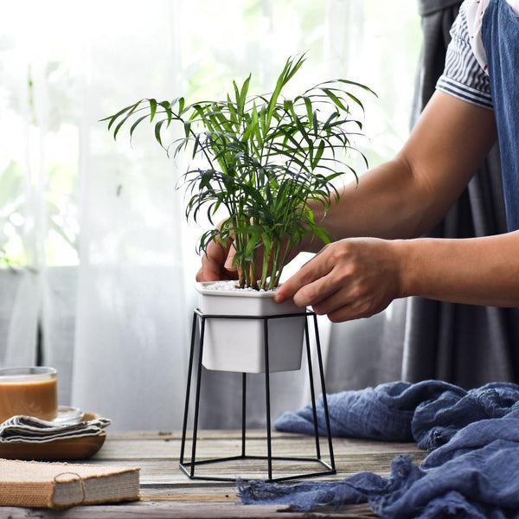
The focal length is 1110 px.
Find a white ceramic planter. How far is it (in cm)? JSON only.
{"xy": [249, 331], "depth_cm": 113.8}
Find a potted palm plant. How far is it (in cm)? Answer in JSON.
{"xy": [256, 195], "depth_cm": 111.5}
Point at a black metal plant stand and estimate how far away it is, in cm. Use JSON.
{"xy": [243, 454], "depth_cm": 129.1}
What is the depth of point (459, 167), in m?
1.52
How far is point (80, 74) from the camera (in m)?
1.92
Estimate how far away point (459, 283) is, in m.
1.17
